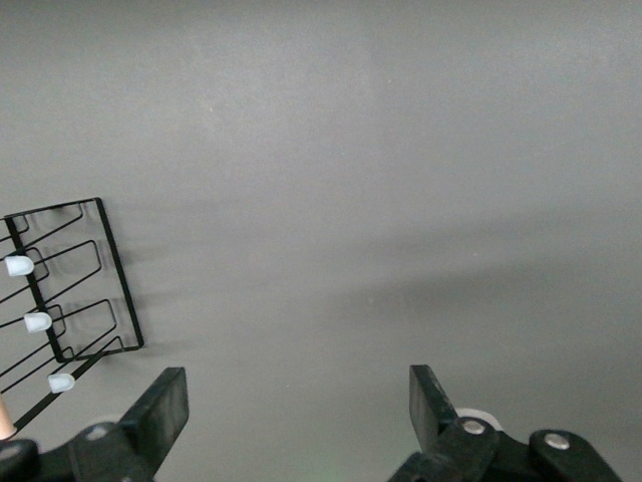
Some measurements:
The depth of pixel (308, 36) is 47.7 cm.
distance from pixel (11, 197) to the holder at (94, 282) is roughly 15.8 cm
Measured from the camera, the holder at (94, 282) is 55.6 cm away.
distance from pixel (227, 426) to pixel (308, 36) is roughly 57.0 cm
